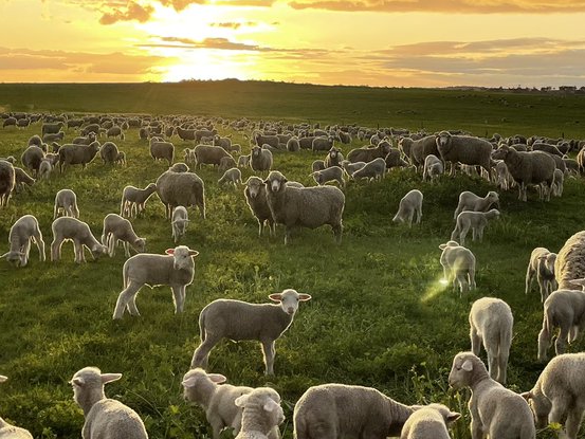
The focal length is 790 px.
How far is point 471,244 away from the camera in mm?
20160

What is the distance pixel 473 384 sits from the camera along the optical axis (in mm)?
7773

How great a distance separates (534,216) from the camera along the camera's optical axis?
23927 mm

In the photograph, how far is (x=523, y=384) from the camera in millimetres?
10553

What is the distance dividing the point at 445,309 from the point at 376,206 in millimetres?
10352

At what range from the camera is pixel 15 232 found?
57.4ft

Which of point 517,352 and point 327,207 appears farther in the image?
point 327,207

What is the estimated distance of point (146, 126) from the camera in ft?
189

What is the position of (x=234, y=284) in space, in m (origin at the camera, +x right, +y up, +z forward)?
(-1.10, -1.21, 15.10)

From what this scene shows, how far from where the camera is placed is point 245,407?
6701mm

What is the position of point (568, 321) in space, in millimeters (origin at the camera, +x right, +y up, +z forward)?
(3894, -1423, 11166)

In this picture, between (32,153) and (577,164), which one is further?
(577,164)

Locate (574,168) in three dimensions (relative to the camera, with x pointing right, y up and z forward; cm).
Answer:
(1374, 248, 3806)

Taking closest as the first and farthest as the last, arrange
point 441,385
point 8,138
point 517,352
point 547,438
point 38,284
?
point 547,438 → point 441,385 → point 517,352 → point 38,284 → point 8,138

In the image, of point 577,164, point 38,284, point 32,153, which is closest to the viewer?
point 38,284

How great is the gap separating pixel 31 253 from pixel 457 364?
13092 millimetres

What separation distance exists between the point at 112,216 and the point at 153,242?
1.47 m

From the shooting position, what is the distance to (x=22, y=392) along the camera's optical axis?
9637 millimetres

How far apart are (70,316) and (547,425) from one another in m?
7.91

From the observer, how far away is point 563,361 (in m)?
7.98

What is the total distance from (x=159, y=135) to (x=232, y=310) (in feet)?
132

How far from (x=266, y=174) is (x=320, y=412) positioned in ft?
81.0

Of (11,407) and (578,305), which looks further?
(578,305)
